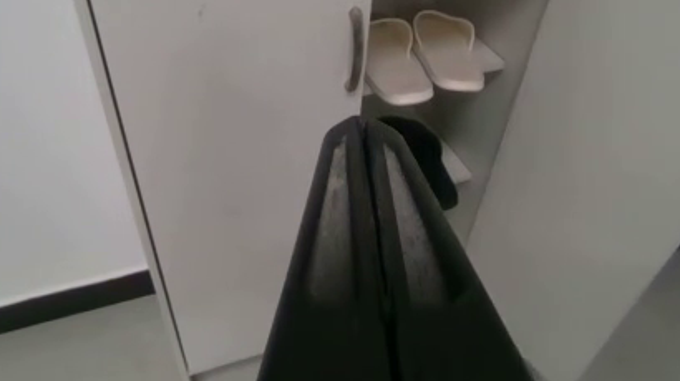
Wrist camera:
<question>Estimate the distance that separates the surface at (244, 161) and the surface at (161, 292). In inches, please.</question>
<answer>about 8.9 inches</answer>
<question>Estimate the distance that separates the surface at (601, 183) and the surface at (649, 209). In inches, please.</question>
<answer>about 2.7 inches</answer>
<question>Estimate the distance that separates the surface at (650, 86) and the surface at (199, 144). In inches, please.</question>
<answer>about 21.2 inches</answer>
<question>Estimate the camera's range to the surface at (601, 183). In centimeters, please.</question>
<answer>about 76.1 centimeters</answer>
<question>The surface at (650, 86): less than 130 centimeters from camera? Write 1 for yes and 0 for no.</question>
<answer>1</answer>
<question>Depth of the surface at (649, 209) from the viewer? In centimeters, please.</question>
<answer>about 71.5 centimeters</answer>
